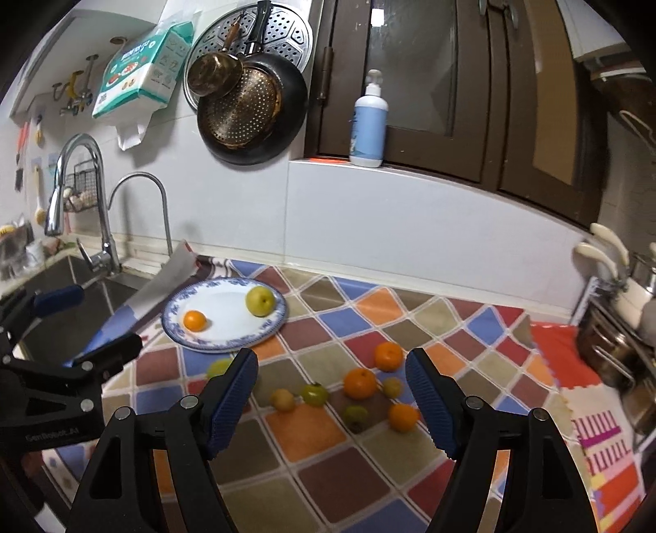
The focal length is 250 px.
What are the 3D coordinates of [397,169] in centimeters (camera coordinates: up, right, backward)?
(21.8, 12.7, -44.4)

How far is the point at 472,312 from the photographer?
436 millimetres

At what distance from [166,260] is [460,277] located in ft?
2.242

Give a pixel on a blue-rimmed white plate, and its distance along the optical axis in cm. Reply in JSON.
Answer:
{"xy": [181, 304], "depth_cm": 39.8}

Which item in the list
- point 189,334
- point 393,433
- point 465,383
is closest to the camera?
point 393,433

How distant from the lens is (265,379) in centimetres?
29.6

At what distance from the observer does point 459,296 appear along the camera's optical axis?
45.7cm

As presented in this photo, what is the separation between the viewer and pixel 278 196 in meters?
0.450

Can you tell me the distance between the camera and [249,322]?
392 mm

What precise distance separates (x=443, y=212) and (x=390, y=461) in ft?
1.292

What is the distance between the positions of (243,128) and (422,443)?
0.529 m

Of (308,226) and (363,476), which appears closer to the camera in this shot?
(363,476)

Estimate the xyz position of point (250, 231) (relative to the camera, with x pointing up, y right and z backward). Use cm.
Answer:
(10.3, -16.8, -49.3)

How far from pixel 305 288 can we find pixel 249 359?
38.3cm

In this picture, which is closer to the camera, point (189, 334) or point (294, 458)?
point (294, 458)

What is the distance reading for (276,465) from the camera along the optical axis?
19.6 centimetres

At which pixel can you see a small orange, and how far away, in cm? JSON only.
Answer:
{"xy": [194, 320], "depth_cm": 34.0}

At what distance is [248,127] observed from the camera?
14.07 inches

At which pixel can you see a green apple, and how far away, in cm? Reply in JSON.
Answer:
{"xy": [259, 301], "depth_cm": 39.1}

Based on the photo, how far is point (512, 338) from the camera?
40.8 cm
